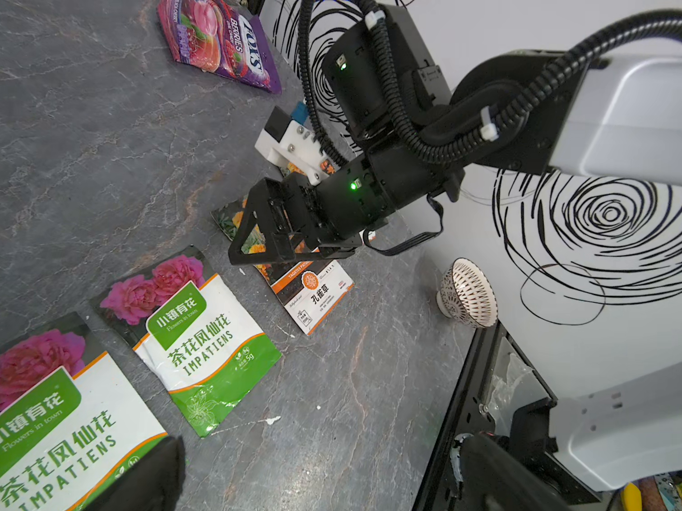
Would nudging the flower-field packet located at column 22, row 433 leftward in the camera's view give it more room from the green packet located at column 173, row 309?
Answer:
Yes.
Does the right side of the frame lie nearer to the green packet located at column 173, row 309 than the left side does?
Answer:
No.
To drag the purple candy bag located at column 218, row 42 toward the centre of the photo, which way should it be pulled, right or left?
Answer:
Right.
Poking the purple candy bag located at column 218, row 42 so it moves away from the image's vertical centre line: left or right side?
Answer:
Right.
